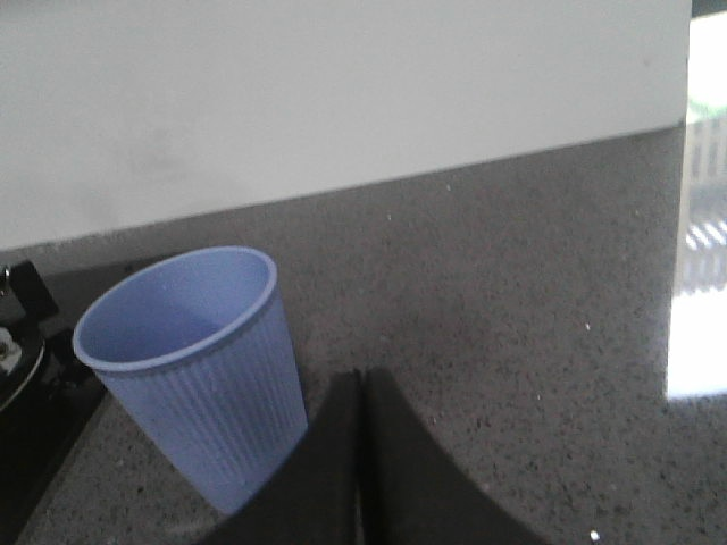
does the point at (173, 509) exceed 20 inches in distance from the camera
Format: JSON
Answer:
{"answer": false}
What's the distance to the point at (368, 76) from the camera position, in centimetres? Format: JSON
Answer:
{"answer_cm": 52.6}
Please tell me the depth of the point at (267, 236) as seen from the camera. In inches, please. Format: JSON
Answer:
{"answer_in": 20.2}
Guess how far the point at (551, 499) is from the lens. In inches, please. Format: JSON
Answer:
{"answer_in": 9.2}
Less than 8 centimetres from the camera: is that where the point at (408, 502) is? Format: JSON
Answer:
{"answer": true}
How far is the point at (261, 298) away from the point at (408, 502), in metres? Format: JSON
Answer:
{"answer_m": 0.154}
